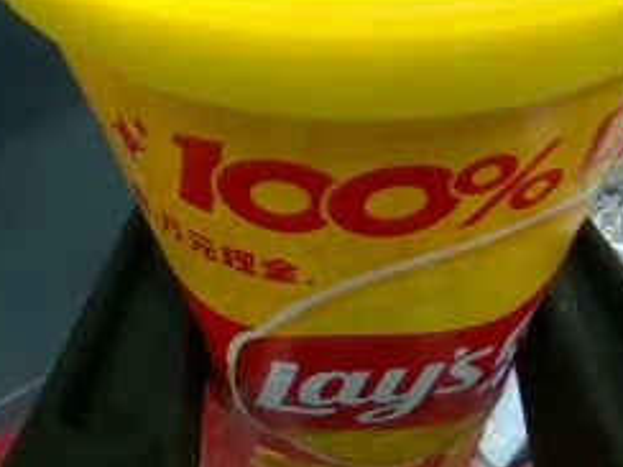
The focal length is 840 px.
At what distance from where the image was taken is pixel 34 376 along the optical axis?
29.7 centimetres

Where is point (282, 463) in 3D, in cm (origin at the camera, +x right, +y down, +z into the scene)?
(-0.3, 2.9, 10.5)

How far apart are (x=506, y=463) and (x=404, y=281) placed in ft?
2.17

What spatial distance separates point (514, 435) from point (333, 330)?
66.6cm

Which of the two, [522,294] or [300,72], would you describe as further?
[522,294]

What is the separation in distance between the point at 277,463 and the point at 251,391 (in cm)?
1.8

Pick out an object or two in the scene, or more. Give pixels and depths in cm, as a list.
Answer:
- red chip can (366, 376): 8.5 cm

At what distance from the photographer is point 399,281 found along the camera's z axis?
7.2 cm

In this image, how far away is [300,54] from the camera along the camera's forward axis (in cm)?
5.0

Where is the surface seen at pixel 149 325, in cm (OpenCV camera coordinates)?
(-1.7, 1.0, 8.9)

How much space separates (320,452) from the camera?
0.10 metres

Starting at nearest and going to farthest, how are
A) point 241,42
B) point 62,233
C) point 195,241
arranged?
point 241,42
point 195,241
point 62,233

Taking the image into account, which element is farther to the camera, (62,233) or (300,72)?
(62,233)

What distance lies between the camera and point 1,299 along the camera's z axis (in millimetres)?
324

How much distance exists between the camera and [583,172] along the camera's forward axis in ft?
0.23

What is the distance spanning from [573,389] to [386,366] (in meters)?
0.02

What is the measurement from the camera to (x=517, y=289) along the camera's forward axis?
80 millimetres

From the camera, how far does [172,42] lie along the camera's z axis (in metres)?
0.05
